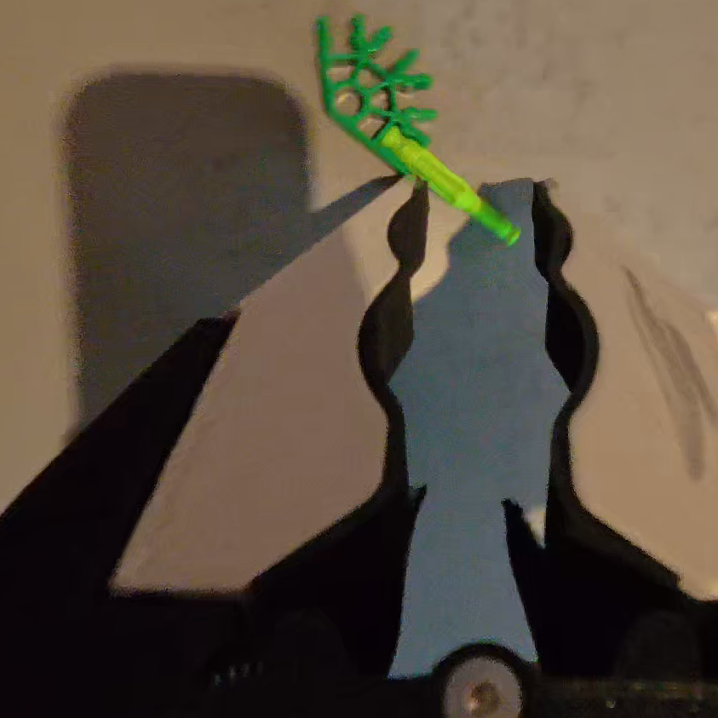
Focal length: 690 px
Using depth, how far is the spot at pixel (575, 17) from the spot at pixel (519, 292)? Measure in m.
0.068 meters
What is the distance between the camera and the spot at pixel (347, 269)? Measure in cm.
10.7 centimeters
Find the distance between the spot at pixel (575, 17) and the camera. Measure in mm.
147 millimeters
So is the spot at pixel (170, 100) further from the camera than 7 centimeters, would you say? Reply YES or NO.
YES
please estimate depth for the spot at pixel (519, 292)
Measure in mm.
155 millimeters
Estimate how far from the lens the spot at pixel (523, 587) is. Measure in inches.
6.4 inches
